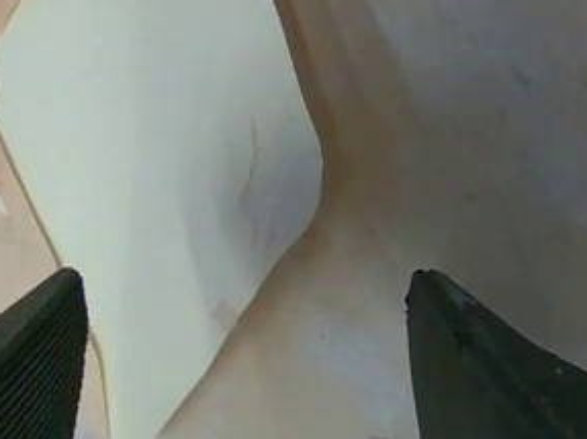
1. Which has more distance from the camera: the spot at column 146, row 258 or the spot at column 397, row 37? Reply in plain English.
The spot at column 146, row 258 is further.
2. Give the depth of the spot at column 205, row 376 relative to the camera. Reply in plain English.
Approximately 19.4 cm.
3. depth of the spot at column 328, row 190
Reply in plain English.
Maybe 16.8 cm.
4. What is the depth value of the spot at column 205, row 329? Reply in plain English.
Depth: 18.5 cm.
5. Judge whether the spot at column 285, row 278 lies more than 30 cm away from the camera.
No.
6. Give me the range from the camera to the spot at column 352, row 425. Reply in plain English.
Its depth is about 17.4 cm.
